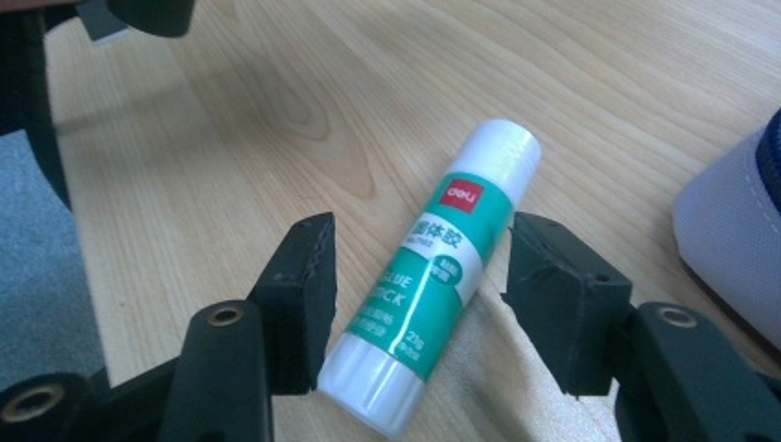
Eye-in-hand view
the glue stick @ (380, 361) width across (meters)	0.024
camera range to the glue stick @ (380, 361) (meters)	0.095
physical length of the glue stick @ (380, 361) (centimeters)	9.5
